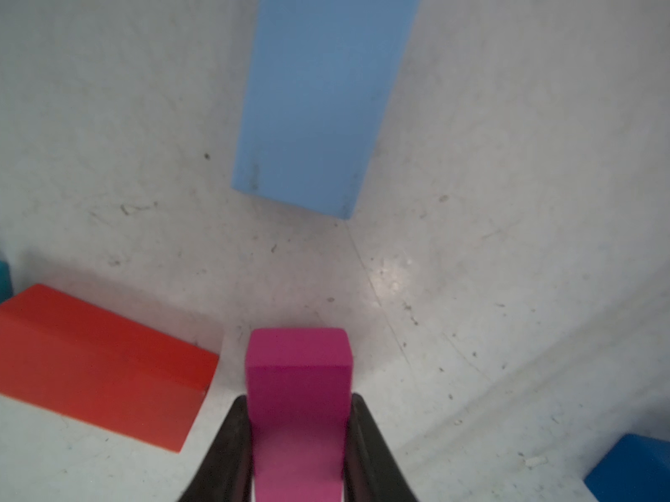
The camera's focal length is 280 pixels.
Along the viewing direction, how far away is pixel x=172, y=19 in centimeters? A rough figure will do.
6
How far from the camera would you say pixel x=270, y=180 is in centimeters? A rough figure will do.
6
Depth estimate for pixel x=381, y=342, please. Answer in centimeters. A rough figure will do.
10
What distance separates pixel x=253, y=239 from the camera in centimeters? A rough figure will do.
8
